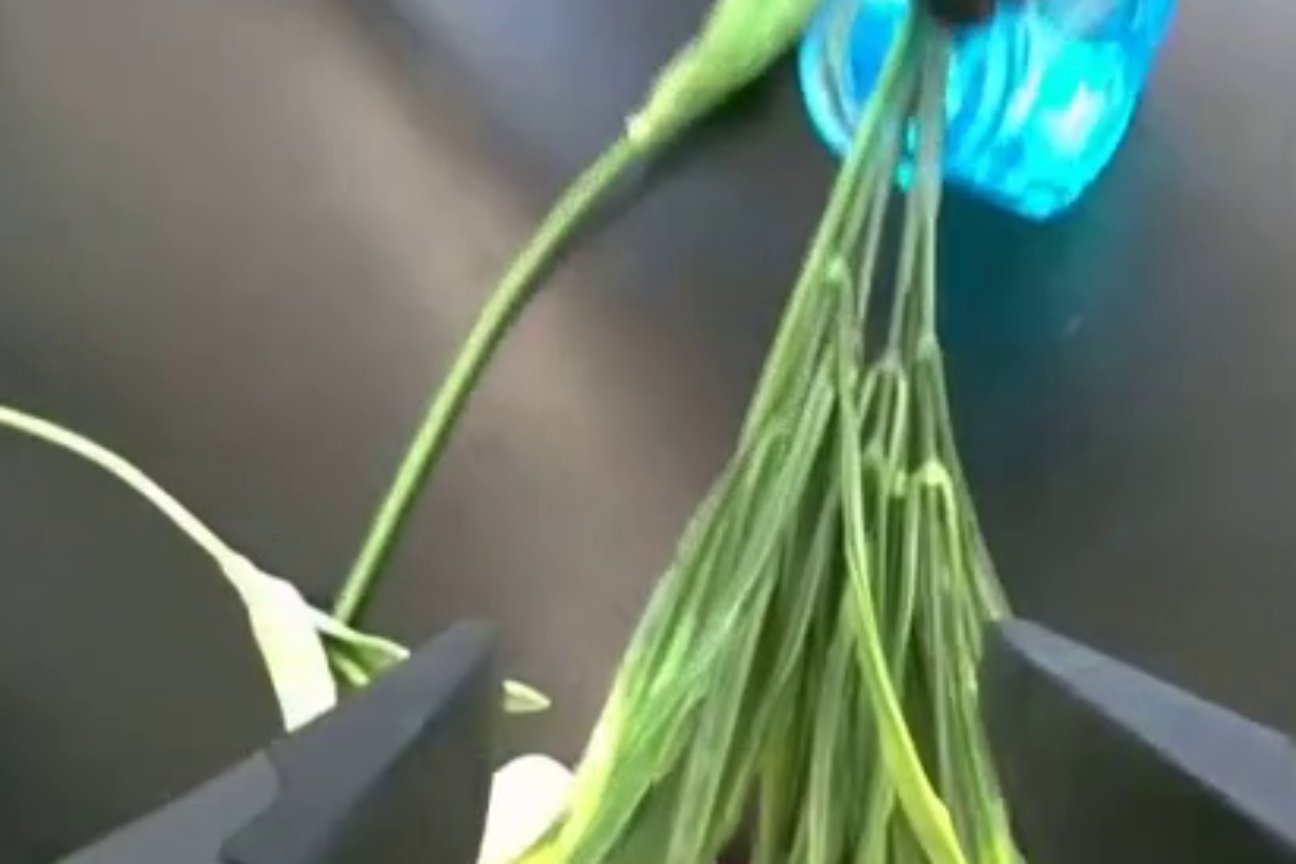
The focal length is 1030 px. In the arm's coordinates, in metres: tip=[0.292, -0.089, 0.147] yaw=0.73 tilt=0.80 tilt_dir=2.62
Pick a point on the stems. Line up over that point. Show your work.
Stems: at (834, 635)
Where the gripper would land: (907, 810)
Gap right in the image ≈ -0.005 m
Gap up in the image ≈ 0.026 m
Image right, in the arm's axes = (cos(yaw), sin(yaw)) = (cos(0.73), sin(0.73)) = (0.745, 0.667)
Image up, in the arm's axes = (-sin(yaw), cos(yaw)) = (-0.667, 0.745)
Move = gap right × image right + gap up × image up = -0.005 × (0.745, 0.667) + 0.026 × (-0.667, 0.745) = (-0.021, 0.016) m
Target = tip + move = (0.292, -0.089) + (-0.021, 0.016) = (0.271, -0.073) m
Distance to move = √((-0.021)² + 0.016²) = 0.026 m
Lined up already (within 0.02 m)? 0.026 ≥ 0.02, so no
